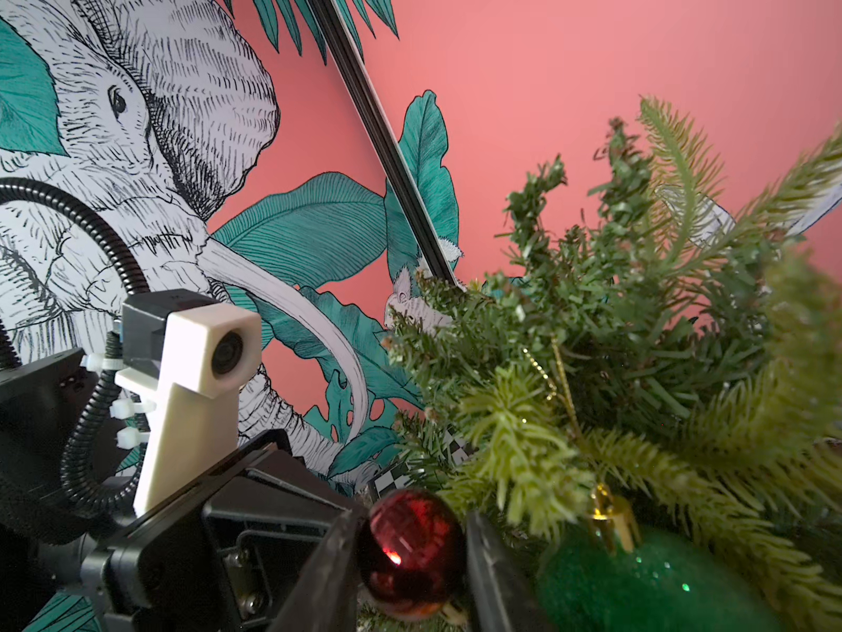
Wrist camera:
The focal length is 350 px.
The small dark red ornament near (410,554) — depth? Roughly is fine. The depth is 0.08 metres.
